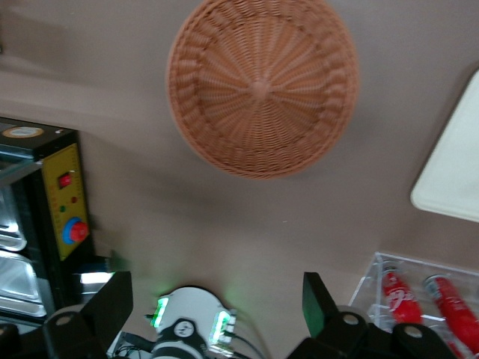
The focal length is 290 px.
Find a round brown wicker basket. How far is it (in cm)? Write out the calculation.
Pixel: (263, 70)
Edges: (168, 89), (357, 89)
Size in the image = 357 − 168 = 189 px
Physical size ≈ 28.9 cm
Depth = focal length × physical size / size in the image = 290 × 28.9 / 189 = 44.3 cm
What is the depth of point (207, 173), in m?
0.584
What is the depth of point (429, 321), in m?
0.585
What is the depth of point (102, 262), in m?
0.661
